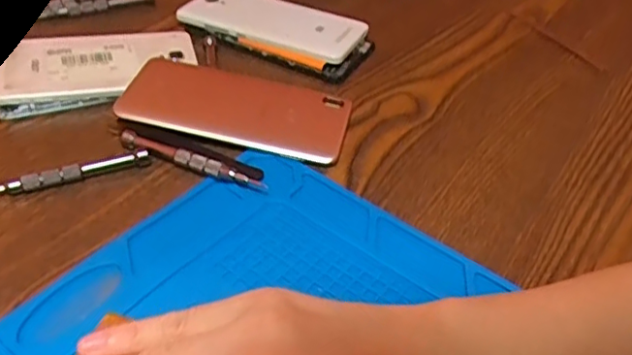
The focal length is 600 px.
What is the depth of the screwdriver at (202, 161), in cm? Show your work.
Edge pixels: (119, 136), (267, 186)
Physical span parallel to the image plane ≈ 9.8 cm
Span in pixels = √((267 − 119)² + (186 − 136)²) = 156 px
Depth = focal length × physical span / span in pixels = 600 × 9.8 / 156 = 37.7 cm
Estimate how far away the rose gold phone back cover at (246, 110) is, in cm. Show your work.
Edge pixels: (128, 85), (345, 136)
Physical span parallel to the image plane ≈ 15.5 cm
Span in pixels = √((345 − 128)² + (136 − 85)²) = 223 px
Depth = focal length × physical span / span in pixels = 600 × 15.5 / 223 = 41.7 cm
